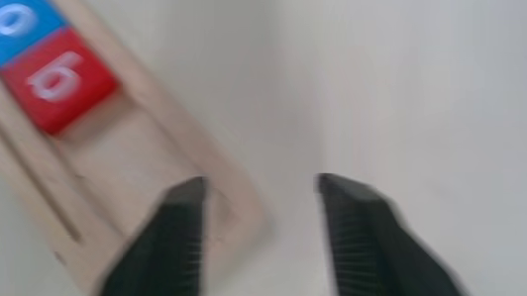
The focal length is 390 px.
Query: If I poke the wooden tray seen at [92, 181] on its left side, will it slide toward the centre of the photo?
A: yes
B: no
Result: A
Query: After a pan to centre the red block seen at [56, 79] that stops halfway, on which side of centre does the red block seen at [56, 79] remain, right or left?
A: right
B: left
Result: B
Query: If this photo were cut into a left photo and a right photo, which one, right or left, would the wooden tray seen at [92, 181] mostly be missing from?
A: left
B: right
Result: B
